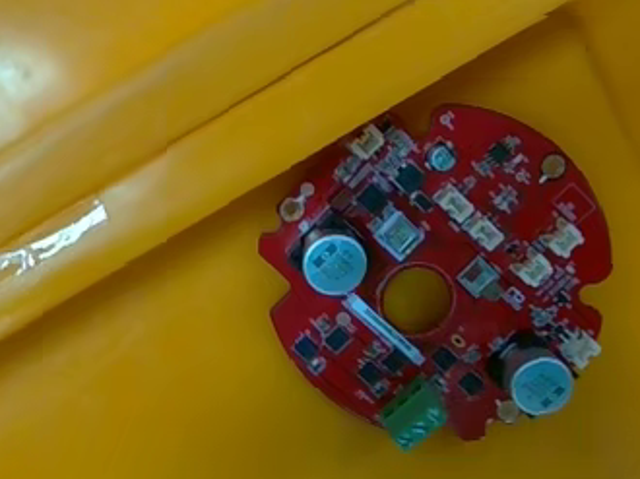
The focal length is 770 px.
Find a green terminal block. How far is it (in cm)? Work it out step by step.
Position in the image: (416, 412)
Opposite edges: (389, 433), (438, 396)
Size in the image = √((438 - 389)² + (433 - 396)²) = 61 px
Actual size ≈ 1.6 cm
Distance = focal length × actual size / size in the image = 770 × 1.6 / 61 = 20.2 cm
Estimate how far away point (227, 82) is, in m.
0.14
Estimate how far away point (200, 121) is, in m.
0.15
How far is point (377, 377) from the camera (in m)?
0.21
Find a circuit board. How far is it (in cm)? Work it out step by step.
Position in the image: (512, 235)
Opposite edges: (277, 303), (609, 246)
Size in the image = √((609 - 277)² + (303 - 246)²) = 337 px
Actual size ≈ 9.0 cm
Distance = focal length × actual size / size in the image = 770 × 9.0 / 337 = 20.6 cm
